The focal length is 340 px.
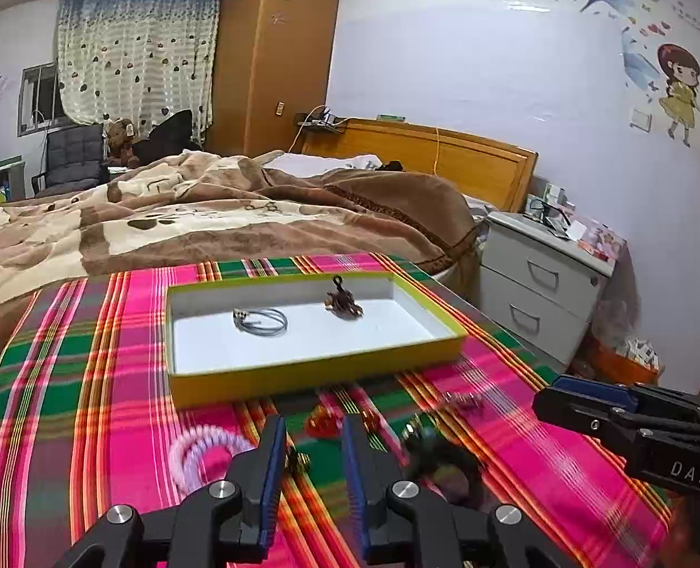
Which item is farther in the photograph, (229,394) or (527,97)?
(527,97)

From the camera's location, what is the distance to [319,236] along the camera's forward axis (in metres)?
0.836

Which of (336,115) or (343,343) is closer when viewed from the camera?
(343,343)

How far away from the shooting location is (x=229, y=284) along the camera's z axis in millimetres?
353

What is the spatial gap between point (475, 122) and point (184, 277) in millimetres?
1454

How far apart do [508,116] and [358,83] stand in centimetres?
100.2

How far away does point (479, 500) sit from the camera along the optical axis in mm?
184

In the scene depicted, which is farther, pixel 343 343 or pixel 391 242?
pixel 391 242

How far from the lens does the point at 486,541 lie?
0.058 meters

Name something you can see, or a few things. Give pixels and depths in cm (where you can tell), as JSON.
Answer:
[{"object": "grey-blue cord bracelet", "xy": [260, 321]}, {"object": "grey nightstand", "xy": [536, 286], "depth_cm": 87.7}, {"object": "pink spiral band", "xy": [199, 455]}, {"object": "yellow-rimmed white tray", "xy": [321, 366], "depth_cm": 25.8}, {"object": "brown blanket", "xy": [188, 220], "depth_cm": 79.5}, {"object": "plaid table", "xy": [61, 391], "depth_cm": 19.5}]

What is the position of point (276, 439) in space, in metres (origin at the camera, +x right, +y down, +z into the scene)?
(-0.022, 0.048, 0.096)

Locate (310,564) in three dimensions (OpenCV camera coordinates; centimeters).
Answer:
(-1.8, 14.7, 13.4)

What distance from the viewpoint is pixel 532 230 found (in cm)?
86.6

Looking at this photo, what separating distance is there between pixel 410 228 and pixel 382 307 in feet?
1.832

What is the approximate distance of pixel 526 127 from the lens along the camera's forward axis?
3.933 feet

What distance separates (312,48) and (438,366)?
229.7cm

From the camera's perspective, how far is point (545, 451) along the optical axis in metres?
0.235

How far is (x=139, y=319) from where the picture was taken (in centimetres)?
31.2
